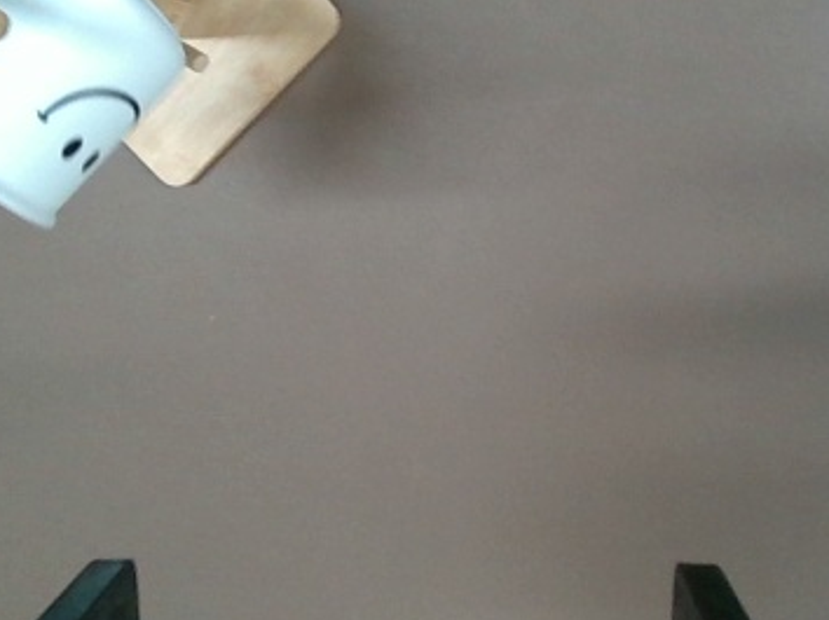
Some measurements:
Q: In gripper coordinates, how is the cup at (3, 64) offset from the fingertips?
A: Left: 6 inches / up: 5 inches / forward: 6 inches
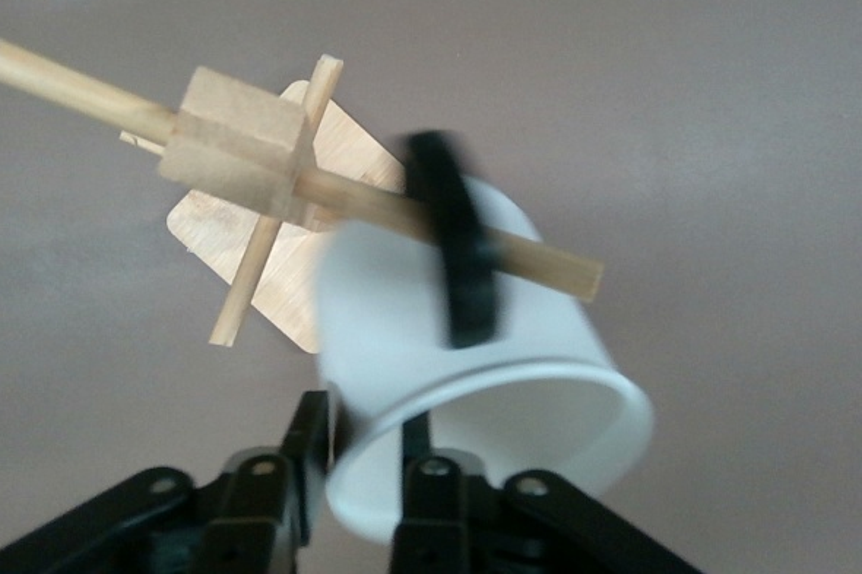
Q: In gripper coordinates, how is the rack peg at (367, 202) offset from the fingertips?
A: Right: 0 inches / up: 3 inches / back: 1 inch
